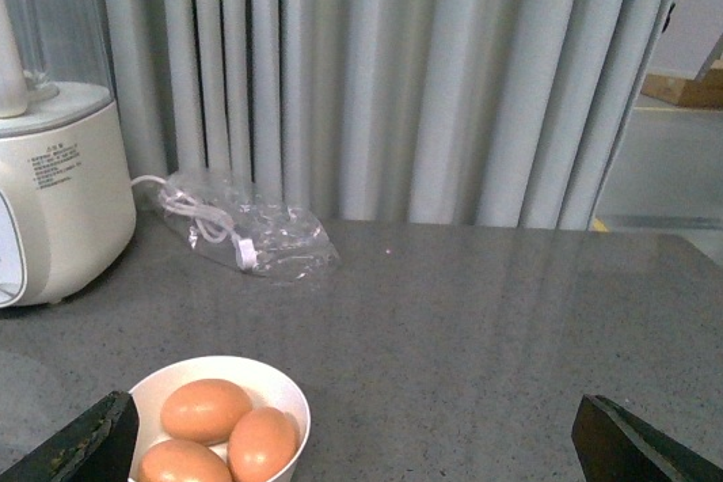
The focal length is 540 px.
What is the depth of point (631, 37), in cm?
56.7
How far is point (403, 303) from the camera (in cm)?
53.3
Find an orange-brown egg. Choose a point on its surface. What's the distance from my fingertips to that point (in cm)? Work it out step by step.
Where the fingertips would meet: at (344, 409), depth ≈ 10.0 cm
Orange-brown egg: at (179, 467), depth ≈ 29.8 cm
Forward = object depth - fingertip depth = 29.8 - 10.0 = 19.8 cm
Right of the fingertips ≈ -7.5 cm
Down from the fingertips ≈ 7.7 cm
Total distance = √(forward² + right² + down²) = √(19.8² + (-7.5)² + 7.7²) = 22.5 cm
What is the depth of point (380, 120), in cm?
66.9
